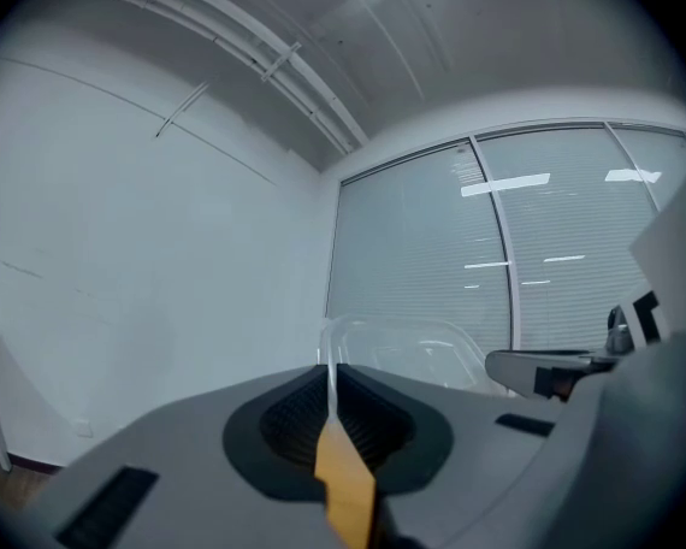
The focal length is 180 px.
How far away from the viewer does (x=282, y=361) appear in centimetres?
116.4

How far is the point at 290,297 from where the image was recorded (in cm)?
129.8

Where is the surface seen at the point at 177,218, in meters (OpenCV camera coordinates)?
(-0.867, -0.305, 0.723)

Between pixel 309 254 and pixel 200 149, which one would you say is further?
pixel 309 254

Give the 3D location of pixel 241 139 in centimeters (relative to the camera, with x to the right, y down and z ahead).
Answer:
(-72.6, -100.1, 103.3)

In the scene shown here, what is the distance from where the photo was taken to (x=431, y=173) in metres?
1.060

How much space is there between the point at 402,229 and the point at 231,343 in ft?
4.068

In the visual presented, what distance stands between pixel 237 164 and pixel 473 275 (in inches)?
61.81

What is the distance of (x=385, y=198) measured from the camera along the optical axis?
1219 millimetres

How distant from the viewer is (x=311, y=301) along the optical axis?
4.289 feet

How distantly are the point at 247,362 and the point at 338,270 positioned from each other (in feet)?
2.832

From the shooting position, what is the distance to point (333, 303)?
122.1 centimetres

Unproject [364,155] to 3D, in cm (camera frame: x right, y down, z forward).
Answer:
(19.4, -104.0, 143.2)

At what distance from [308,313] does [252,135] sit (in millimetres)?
1451

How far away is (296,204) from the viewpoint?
143.2cm

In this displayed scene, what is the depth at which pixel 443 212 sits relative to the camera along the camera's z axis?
37.85 inches

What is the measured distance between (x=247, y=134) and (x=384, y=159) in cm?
107.0

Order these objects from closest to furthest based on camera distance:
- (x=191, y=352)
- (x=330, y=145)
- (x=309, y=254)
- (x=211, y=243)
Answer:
(x=191, y=352) → (x=211, y=243) → (x=309, y=254) → (x=330, y=145)

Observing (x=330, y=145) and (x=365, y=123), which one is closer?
(x=365, y=123)

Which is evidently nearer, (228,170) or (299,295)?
(228,170)

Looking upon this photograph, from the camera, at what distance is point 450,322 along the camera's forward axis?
802 mm

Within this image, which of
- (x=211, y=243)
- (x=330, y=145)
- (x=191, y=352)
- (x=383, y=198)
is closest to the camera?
(x=191, y=352)

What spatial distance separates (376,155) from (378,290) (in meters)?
1.122
